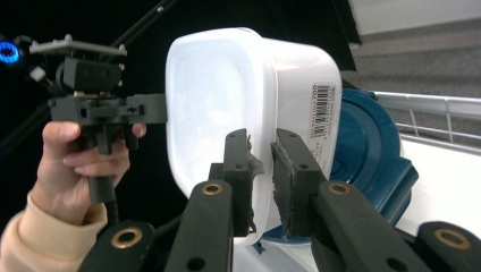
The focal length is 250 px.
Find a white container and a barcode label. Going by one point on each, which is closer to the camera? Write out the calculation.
White container: at (243, 77), depth ≈ 11.9 cm
Barcode label: at (322, 91), depth ≈ 14.8 cm
Compare the depths: 11.9 < 14.8
Closer to the camera: white container
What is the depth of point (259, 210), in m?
0.125
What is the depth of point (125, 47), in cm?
100.4
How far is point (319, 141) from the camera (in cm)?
15.6
